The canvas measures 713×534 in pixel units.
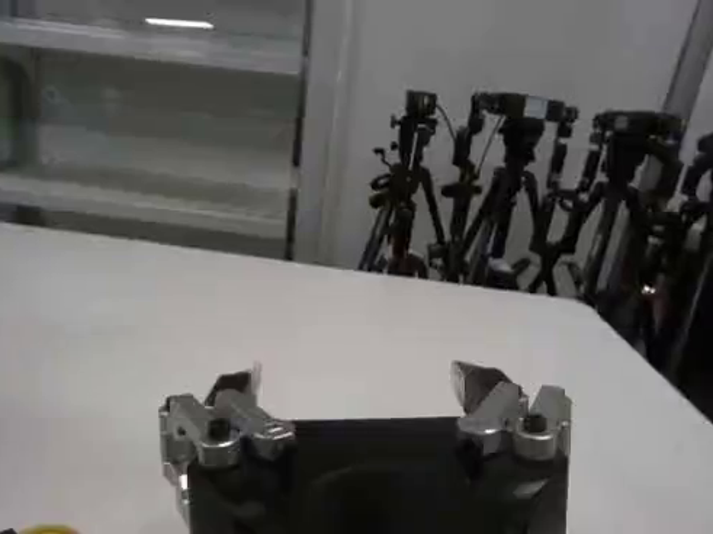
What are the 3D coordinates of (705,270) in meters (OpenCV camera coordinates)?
(0.850, 0.009, 1.174)

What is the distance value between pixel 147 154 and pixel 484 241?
101.7 centimetres

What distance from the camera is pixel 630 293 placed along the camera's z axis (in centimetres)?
112.5

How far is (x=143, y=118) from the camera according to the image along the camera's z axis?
4.640ft

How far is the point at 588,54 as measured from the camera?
1.499m

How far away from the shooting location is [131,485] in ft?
0.875

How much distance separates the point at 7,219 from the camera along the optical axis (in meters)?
1.437

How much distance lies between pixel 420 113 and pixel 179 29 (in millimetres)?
792

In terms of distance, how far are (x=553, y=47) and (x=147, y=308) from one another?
1489mm

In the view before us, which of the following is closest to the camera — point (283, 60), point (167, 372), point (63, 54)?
point (167, 372)

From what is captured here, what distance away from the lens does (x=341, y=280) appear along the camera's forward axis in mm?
626

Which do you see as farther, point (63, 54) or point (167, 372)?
point (63, 54)

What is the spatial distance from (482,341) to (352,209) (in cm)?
114.9

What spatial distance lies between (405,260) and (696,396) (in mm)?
887

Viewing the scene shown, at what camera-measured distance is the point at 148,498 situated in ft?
0.853

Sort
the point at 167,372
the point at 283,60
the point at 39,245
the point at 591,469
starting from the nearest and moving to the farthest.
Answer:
the point at 591,469 < the point at 167,372 < the point at 39,245 < the point at 283,60

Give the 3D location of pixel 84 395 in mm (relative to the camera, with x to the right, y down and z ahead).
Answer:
(-196, 92, 340)

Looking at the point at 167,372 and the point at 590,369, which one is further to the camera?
the point at 590,369

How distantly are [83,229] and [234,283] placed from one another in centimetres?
117.4

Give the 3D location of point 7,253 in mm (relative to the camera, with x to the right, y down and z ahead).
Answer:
(-424, -17, 575)

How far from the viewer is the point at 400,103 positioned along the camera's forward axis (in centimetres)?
154.3

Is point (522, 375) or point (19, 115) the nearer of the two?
point (522, 375)

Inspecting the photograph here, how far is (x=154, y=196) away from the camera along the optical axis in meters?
1.243
